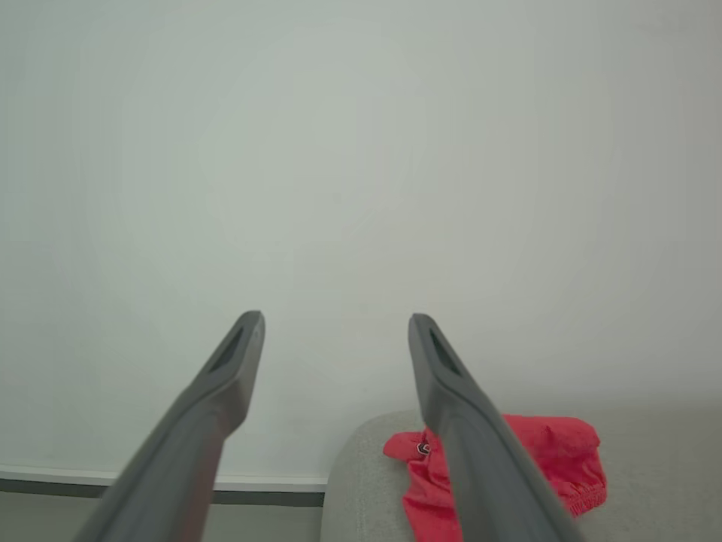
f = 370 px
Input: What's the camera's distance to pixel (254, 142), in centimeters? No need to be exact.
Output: I'd say 50 cm.
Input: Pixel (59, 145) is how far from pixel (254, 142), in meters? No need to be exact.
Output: They're about 0.27 m apart.
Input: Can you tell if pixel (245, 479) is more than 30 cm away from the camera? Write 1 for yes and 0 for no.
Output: 1
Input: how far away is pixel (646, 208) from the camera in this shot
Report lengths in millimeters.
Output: It's about 537 mm away.
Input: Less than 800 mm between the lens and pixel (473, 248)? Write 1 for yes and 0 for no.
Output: 1
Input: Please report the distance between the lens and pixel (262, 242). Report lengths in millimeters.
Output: Its depth is about 536 mm.
